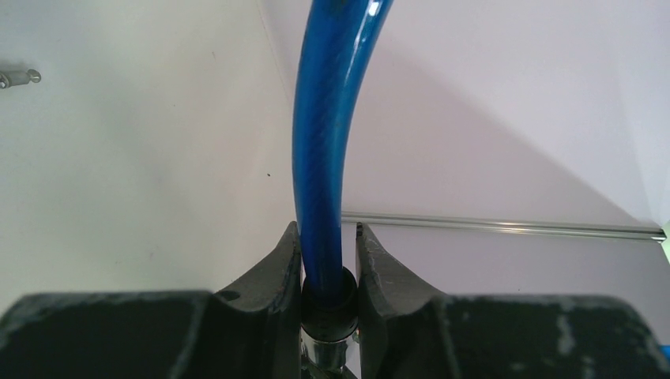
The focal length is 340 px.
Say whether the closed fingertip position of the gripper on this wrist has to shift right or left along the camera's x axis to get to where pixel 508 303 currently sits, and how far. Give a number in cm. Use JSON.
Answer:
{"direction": "right", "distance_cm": 1.9}

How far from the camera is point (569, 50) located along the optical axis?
57.6 cm

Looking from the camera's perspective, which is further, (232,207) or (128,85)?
(232,207)

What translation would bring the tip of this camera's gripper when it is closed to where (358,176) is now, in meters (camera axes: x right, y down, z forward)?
(0.060, -0.056, 0.780)

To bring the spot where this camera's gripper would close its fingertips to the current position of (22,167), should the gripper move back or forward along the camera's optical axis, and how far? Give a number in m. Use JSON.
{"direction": "forward", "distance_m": 0.095}

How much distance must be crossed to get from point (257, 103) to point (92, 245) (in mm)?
371

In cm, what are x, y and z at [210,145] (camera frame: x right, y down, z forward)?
(-17.5, -6.2, 46.9)

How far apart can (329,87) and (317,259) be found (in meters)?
0.055

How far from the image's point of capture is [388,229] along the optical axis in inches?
41.81

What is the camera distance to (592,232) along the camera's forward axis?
37.16 inches

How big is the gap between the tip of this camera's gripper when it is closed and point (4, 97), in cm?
25.7

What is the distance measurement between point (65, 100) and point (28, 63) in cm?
3.3

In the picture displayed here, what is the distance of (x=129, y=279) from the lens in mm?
341

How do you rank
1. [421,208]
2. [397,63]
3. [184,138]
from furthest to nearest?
[421,208]
[397,63]
[184,138]

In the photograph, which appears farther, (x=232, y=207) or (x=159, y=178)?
(x=232, y=207)

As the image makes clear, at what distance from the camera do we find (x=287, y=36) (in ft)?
2.088

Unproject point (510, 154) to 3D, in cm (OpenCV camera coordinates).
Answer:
(40.0, -8.4, 78.1)

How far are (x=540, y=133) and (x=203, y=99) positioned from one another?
2.206ft

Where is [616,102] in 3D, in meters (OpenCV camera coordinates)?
(0.531, -0.168, 0.637)

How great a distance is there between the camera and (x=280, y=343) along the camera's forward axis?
0.075 metres

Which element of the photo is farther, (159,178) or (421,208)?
(421,208)

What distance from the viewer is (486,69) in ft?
2.060

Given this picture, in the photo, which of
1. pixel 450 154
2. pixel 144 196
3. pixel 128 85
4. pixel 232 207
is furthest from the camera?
pixel 450 154

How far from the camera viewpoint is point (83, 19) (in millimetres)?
284

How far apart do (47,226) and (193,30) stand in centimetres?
28.3

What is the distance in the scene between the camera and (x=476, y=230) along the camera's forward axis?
1011 mm

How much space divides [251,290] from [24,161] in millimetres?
271
